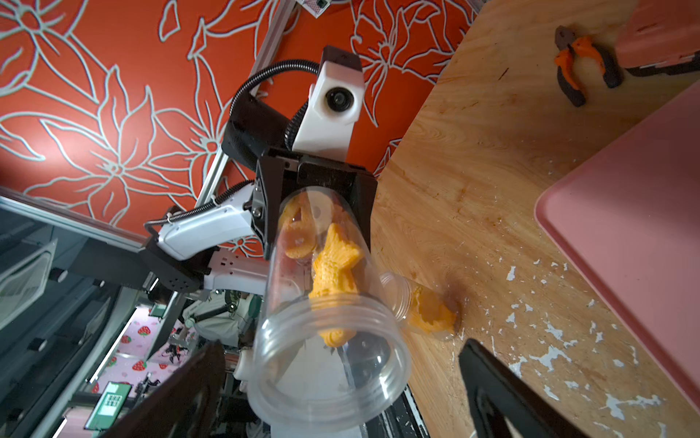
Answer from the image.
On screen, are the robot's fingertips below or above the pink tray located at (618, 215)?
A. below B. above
A. below
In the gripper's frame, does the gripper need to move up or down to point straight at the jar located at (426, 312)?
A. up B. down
B. down
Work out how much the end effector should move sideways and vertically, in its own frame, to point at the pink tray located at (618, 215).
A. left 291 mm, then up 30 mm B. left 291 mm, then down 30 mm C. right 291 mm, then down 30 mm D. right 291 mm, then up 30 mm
C. right 291 mm, then down 30 mm
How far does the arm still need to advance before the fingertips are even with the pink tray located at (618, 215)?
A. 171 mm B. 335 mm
A. 171 mm
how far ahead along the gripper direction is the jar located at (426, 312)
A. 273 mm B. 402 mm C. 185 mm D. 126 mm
C. 185 mm
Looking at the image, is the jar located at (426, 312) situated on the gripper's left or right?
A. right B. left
A. right
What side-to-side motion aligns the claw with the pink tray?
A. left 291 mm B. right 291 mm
B. right 291 mm
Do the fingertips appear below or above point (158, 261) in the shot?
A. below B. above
A. below
